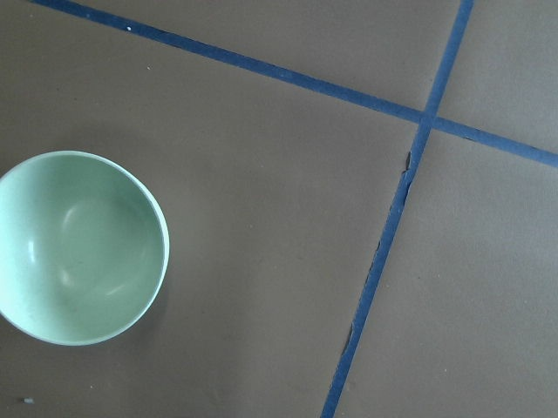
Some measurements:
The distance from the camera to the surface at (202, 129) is thirty-two centimetres.
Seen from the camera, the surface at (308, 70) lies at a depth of thirty-two centimetres.
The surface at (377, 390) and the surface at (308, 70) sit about twenty-seven centimetres from each other.
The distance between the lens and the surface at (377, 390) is thirty-three centimetres.
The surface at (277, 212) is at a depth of thirty-three centimetres.
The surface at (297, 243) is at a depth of thirty-three centimetres.
